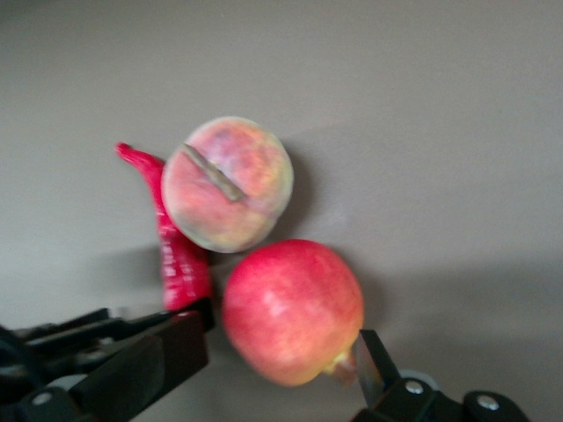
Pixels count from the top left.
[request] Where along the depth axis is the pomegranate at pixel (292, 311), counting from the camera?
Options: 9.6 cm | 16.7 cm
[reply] 16.7 cm
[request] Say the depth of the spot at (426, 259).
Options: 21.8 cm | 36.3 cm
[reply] 21.8 cm
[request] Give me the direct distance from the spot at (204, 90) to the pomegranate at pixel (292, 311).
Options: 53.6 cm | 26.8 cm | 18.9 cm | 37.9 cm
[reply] 18.9 cm
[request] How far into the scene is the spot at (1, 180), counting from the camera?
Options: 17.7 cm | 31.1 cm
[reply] 31.1 cm
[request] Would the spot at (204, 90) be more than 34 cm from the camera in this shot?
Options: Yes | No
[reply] No
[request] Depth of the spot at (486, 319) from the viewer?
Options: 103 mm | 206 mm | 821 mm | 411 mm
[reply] 206 mm
